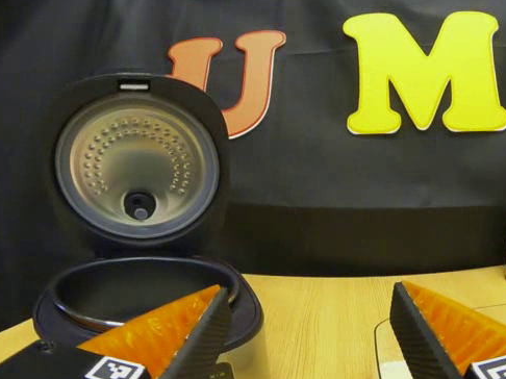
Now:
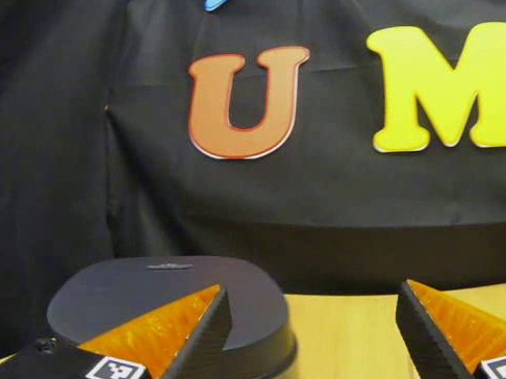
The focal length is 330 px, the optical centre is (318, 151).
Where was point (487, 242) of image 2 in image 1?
[458, 225]
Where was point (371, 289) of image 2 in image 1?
[342, 271]
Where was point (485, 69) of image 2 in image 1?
[459, 56]
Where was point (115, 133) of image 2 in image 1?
hidden
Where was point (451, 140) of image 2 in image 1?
[423, 123]
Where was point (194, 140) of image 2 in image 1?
hidden
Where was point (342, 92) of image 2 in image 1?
[317, 75]
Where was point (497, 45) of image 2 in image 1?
[471, 33]
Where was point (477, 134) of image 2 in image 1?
[449, 119]
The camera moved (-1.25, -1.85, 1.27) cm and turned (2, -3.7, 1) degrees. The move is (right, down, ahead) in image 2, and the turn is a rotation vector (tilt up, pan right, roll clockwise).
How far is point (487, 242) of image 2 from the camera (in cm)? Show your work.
In image 1: (458, 225)
Lens distortion: too large to triangulate
Depth by eye ≈ 60.6 cm
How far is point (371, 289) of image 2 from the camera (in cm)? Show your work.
In image 1: (342, 271)
Lens distortion: too large to triangulate
Depth by eye ≈ 66.3 cm
